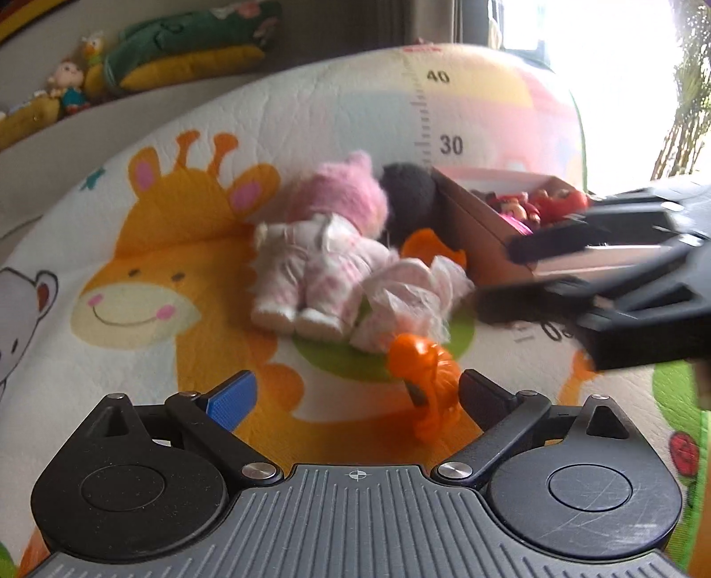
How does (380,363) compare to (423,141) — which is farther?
(423,141)

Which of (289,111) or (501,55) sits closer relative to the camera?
(289,111)

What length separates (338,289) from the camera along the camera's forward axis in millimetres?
224

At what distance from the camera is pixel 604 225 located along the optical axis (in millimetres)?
142

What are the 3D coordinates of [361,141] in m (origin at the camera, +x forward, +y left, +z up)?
(0.337, -0.005, 0.167)

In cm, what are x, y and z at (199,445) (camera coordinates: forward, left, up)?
(6.8, 3.8, -3.7)

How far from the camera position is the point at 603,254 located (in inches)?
8.33

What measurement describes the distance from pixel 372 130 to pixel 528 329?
25.9cm

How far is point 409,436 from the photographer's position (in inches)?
6.56

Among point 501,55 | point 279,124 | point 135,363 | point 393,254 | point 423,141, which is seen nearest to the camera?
point 135,363

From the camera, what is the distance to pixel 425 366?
0.15 metres

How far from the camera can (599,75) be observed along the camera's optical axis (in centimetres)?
146.1

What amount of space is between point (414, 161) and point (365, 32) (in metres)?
0.72

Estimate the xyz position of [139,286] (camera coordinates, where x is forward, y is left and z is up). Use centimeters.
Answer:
(26.8, 20.6, 0.7)

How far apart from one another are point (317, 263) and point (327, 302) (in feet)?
0.09

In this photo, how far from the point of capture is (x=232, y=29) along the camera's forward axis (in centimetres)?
63.1

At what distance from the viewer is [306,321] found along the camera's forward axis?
0.696 feet

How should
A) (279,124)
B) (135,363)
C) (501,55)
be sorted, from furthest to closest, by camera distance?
1. (501,55)
2. (279,124)
3. (135,363)

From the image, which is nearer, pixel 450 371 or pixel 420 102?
pixel 450 371

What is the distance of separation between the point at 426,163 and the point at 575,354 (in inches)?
10.22

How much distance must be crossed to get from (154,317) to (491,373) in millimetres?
258

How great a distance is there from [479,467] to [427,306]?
138 mm

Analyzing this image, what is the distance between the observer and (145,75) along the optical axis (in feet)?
2.07
